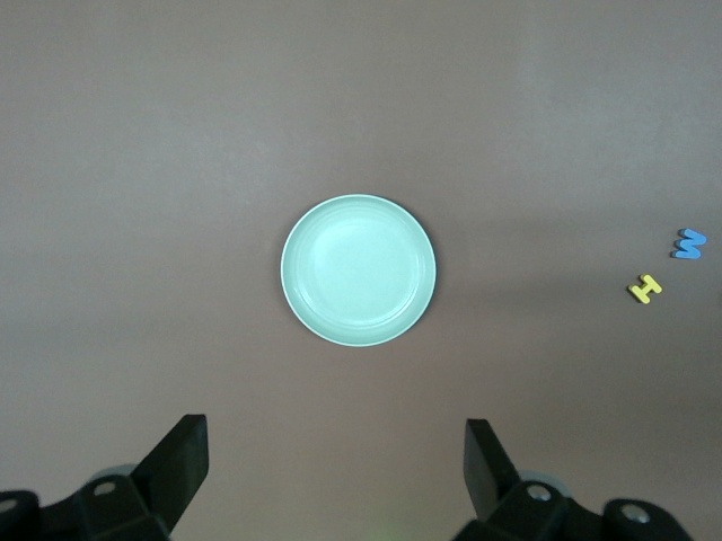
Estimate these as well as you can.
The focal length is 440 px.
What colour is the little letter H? The letter H is yellow.
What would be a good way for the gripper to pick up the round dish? Pinch it gently by the rim
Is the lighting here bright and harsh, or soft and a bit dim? Soft and a bit dim
Depth estimate for the mint plate @ (358, 272), please. 586mm
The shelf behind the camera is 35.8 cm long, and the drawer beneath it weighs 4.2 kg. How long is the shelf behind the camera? 35.8 cm
